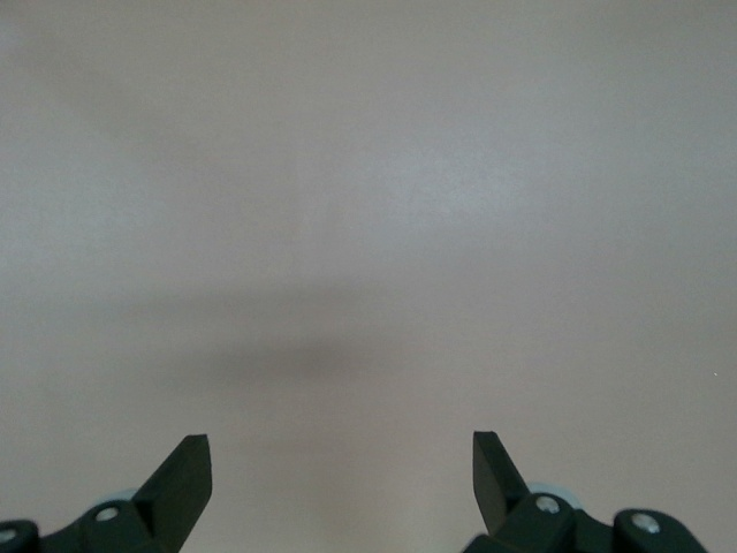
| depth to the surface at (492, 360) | 0.62 m. |
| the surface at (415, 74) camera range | 0.58 m. |
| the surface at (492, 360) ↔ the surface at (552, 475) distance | 0.19 m. |
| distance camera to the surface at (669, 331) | 0.61 m. |
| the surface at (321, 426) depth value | 0.64 m. |
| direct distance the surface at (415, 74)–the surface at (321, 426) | 0.50 m. |
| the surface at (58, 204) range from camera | 0.62 m. |
